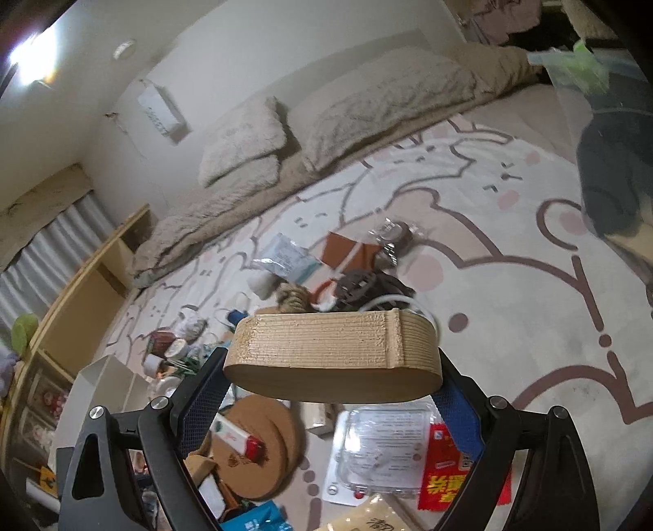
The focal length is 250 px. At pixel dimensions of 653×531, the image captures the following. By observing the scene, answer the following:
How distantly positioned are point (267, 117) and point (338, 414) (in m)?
0.984

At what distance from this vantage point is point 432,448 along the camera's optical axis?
0.132 m

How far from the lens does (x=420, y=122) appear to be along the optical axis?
1.989 feet

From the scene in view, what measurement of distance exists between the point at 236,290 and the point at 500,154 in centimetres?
56.7

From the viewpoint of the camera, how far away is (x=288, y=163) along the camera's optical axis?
779 millimetres

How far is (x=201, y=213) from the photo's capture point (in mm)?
808

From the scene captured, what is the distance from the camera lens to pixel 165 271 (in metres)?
0.870

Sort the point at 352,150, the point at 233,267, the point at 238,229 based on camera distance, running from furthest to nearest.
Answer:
the point at 238,229, the point at 352,150, the point at 233,267

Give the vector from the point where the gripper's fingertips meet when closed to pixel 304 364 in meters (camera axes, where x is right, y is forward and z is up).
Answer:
(-0.009, -0.050, 0.009)

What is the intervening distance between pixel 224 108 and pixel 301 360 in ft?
4.123

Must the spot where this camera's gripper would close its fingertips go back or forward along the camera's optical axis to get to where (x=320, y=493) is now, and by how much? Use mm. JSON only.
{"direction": "forward", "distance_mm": 20}

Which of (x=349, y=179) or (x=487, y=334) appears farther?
(x=349, y=179)

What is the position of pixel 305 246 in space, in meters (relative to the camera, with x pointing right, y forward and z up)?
(-0.044, 0.461, 0.063)

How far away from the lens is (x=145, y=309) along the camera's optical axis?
752 millimetres

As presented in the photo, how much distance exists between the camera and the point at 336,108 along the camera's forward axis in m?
0.670

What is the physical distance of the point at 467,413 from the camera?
66mm

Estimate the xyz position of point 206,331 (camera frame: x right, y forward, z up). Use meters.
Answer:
(-0.231, 0.429, -0.095)

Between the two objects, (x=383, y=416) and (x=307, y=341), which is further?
(x=383, y=416)

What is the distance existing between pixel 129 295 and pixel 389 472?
1.387 metres

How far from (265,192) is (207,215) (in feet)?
0.785

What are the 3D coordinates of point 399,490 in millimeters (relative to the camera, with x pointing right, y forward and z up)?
(47, 120, -139)

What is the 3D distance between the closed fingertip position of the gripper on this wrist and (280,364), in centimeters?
5.2

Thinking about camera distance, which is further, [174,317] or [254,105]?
[254,105]

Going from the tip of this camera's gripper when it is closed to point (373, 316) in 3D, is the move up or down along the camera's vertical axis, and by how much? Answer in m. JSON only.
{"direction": "up", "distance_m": 0.024}

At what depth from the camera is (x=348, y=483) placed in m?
0.139

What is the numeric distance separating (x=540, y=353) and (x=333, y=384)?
17.1cm

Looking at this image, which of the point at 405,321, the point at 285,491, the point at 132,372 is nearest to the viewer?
the point at 405,321
